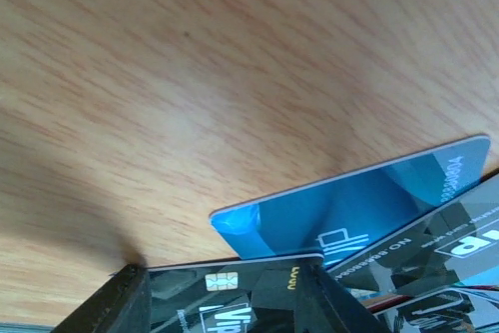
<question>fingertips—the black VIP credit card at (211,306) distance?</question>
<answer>27 millimeters.</answer>
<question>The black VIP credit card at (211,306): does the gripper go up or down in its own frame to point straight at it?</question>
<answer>Down.</answer>
